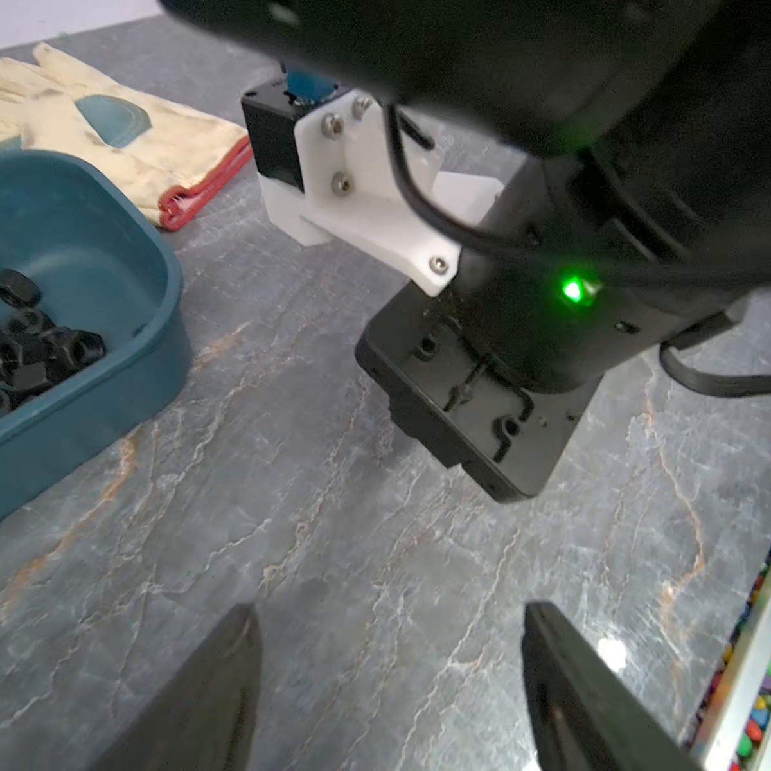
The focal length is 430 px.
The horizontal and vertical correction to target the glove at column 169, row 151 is 17.3cm left and 8.4cm up.
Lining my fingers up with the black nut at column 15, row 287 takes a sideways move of 21.5cm left.
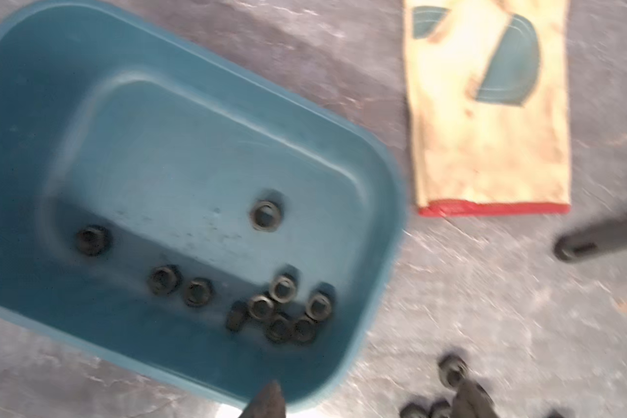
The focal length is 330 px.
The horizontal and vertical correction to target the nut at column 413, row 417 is 3.7cm right and 15.0cm down.
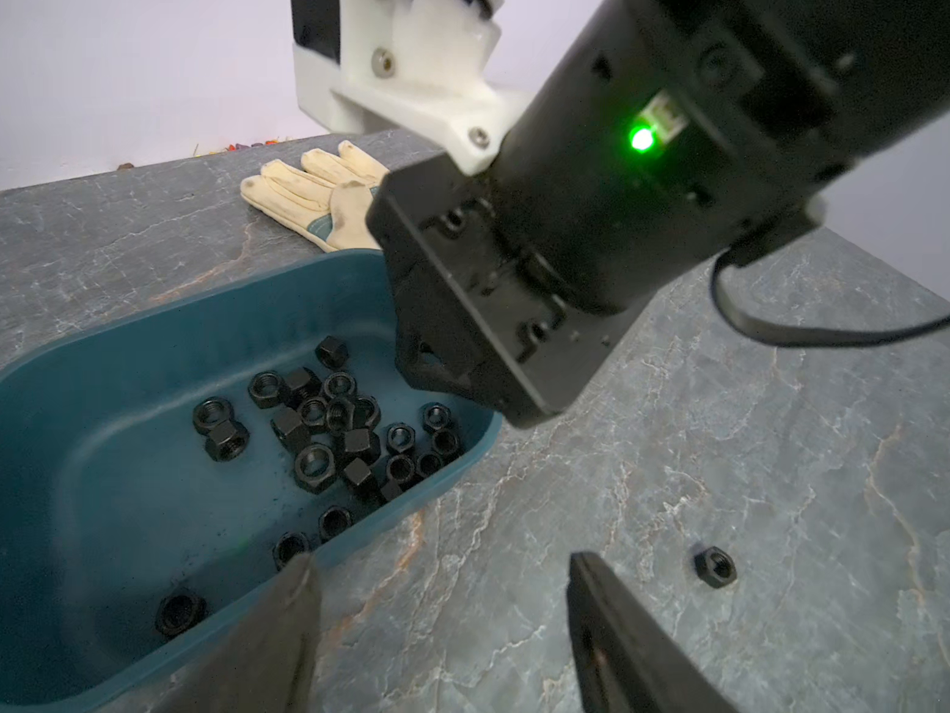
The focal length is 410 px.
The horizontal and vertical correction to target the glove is 11.7cm left and 2.1cm up.
